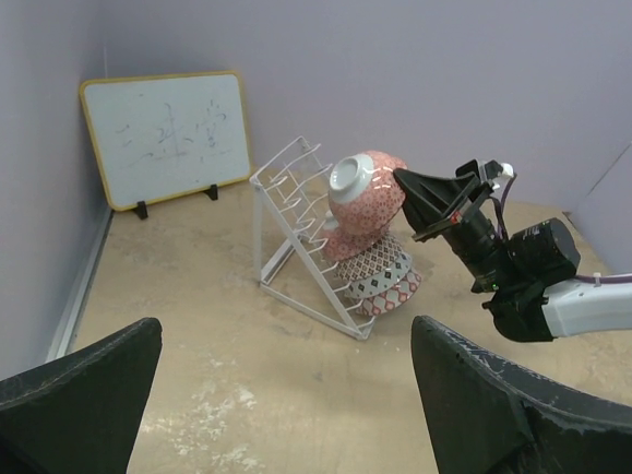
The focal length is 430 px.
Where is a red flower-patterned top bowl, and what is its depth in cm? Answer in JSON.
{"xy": [365, 196], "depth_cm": 50.7}
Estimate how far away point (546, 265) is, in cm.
49.4
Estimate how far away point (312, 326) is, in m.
0.687
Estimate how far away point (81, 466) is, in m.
0.096
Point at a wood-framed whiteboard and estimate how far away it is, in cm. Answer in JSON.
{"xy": [168, 133], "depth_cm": 76.2}
